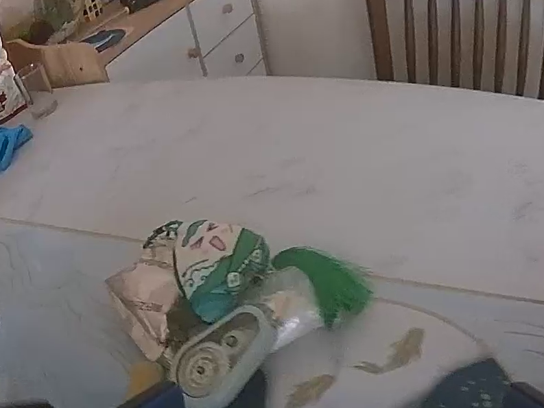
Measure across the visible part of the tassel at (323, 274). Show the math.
True size ≈ 6.2 cm
Endpoints: (300, 247), (357, 313)
Apparent size = √((357 - 300)² + (313 - 247)²) = 87 px
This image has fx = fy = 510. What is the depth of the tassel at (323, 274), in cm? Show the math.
Distance from the camera = focal length · true size / apparent size = 510 · 6.2 / 87 = 36.3 cm
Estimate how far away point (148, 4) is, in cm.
91.9
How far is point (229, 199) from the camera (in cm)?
46.5
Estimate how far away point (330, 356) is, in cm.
33.9
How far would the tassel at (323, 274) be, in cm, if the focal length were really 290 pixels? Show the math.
Distance from the camera = focal length · true size / apparent size = 290 · 6.2 / 87 = 20.7 cm
